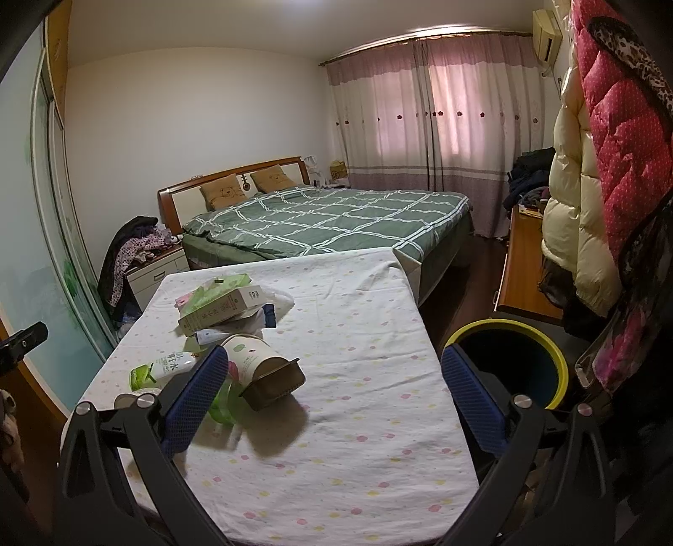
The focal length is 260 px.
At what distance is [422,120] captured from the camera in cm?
253.7

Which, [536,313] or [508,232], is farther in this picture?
[508,232]

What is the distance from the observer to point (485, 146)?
7.284ft

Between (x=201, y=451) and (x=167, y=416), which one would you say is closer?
(x=167, y=416)

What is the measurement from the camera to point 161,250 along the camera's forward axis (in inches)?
72.97

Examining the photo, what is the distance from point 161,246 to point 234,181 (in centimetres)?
105.1

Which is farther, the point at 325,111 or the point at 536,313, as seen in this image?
the point at 325,111

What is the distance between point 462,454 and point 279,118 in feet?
11.51

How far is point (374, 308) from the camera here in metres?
0.44

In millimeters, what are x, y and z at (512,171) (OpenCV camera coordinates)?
(1872, -1082, 2074)

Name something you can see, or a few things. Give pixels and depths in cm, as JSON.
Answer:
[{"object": "table", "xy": [336, 420], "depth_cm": 25.5}, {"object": "yellow-rimmed bin", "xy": [510, 360], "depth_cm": 40.0}]

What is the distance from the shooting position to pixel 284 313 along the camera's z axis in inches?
17.99

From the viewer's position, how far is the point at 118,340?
1474mm

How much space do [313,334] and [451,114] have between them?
3.04 metres

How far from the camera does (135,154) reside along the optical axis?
170.7 centimetres

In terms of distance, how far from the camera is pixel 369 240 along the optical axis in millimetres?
1250

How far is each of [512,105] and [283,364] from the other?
3132 mm

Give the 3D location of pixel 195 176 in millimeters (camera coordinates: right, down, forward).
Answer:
(-1422, -1019, 2249)
